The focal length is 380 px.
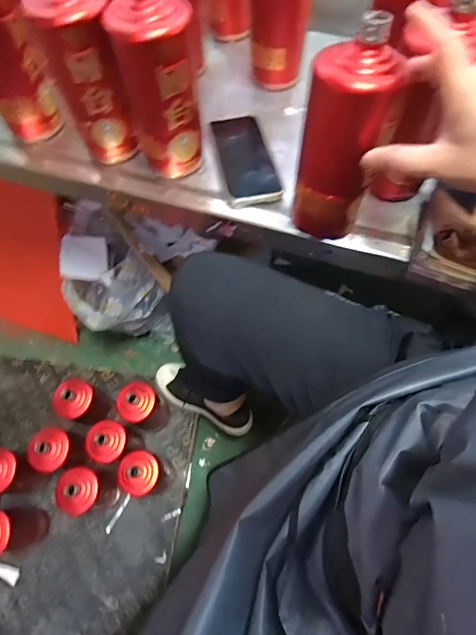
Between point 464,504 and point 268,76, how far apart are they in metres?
0.593

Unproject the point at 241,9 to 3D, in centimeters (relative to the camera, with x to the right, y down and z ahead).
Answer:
(0.6, -48.0, 61.3)

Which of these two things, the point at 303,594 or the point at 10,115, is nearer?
the point at 303,594

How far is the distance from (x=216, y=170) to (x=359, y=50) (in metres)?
0.239

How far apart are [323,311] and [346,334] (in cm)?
4.0

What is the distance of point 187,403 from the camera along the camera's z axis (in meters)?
0.884

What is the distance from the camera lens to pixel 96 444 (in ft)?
2.349

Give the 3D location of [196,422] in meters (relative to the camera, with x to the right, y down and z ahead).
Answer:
(-0.097, 0.250, 0.890)

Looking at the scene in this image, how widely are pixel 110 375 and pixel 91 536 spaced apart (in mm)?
364

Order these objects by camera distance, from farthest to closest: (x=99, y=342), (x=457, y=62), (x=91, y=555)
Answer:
(x=99, y=342) > (x=91, y=555) > (x=457, y=62)

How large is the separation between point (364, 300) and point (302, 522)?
0.972ft

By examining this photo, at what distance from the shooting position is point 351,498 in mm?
311

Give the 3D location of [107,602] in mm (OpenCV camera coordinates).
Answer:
(-262, 574, 747)

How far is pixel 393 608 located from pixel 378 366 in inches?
10.10

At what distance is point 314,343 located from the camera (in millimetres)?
462

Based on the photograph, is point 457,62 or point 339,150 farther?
point 339,150

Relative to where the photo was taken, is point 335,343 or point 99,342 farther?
point 99,342

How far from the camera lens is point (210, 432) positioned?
40.48 inches

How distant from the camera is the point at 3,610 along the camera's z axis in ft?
2.438

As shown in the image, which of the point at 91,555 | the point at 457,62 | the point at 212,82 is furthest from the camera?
the point at 91,555

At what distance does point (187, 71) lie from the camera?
39.4cm

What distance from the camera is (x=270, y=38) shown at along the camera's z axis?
0.536m

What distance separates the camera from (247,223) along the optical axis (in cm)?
45.9
